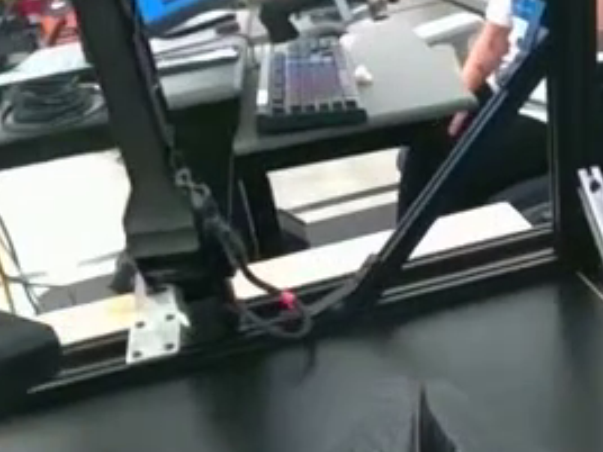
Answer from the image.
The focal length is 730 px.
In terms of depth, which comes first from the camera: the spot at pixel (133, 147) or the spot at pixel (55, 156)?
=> The spot at pixel (133, 147)
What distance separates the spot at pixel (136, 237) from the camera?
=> 64.0 cm
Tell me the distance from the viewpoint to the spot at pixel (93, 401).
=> 66.4 cm
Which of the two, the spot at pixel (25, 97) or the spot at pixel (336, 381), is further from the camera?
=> The spot at pixel (25, 97)
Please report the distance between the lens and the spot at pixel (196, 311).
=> 68.8 cm
